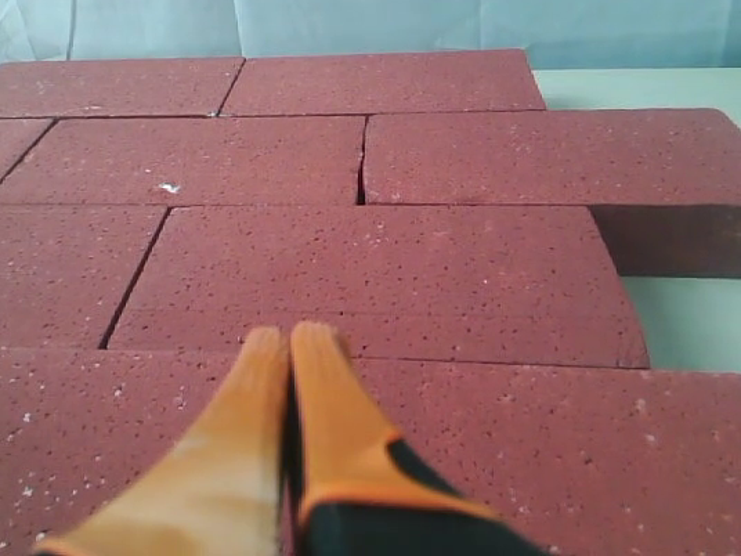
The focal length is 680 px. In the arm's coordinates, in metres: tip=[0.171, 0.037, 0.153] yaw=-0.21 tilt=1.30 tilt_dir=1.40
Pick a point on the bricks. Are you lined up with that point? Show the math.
Bricks: at (382, 257)
Going straight down, the gripper lands: below the picture
Gap right in the picture ≈ 0.031 m
Gap up in the picture ≈ 0.186 m
Picture right, in the arm's axes = (cos(yaw), sin(yaw)) = (cos(-0.21), sin(-0.21)) = (0.978, -0.208)
Picture up, in the arm's axes = (-sin(yaw), cos(yaw)) = (0.208, 0.978)
Move = gap right * picture right + gap up * picture up = 0.031 * (0.978, -0.208) + 0.186 * (0.208, 0.978) = (0.069, 0.175) m
Goal = tip + move = (0.171, 0.037) + (0.069, 0.175) = (0.240, 0.212) m
Length of the move = sqrt(0.069^2 + 0.175^2) = 0.188 m
Lined up (within 0.02 m)? 0.188 >= 0.02, so no
